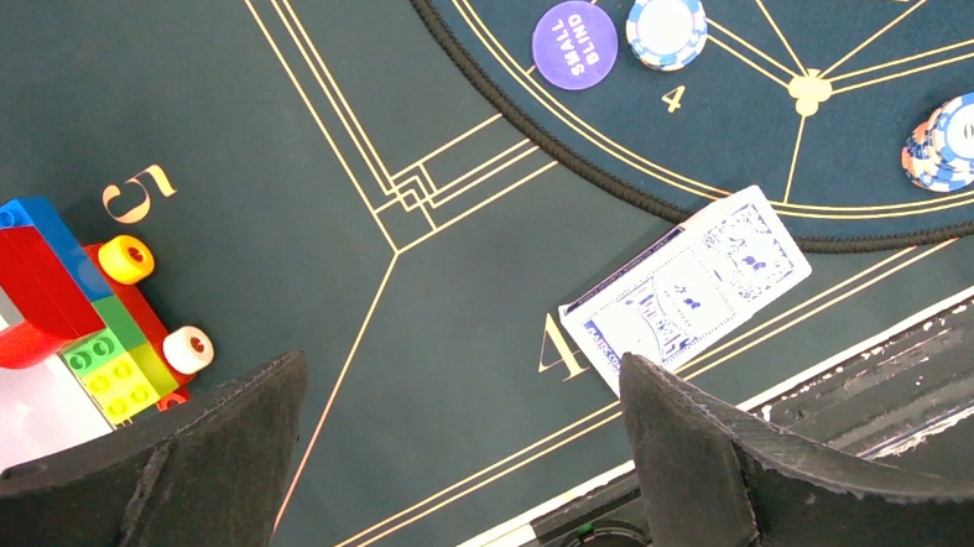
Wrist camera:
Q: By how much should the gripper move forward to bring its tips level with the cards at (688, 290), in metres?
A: Still 0.114 metres.
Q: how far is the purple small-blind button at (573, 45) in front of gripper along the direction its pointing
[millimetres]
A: Roughly 210 millimetres ahead of the tips.
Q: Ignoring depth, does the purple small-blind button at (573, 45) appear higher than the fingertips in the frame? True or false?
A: True.
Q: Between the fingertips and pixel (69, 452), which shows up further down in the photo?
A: Pixel (69, 452) is further down in the photo.
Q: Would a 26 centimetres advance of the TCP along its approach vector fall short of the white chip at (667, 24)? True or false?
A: false
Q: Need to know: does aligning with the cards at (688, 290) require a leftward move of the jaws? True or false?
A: false
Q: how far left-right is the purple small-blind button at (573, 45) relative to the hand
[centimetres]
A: For the purple small-blind button at (573, 45): 5.4 centimetres right.
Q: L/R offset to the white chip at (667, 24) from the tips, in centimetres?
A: That's 10.2 centimetres right.
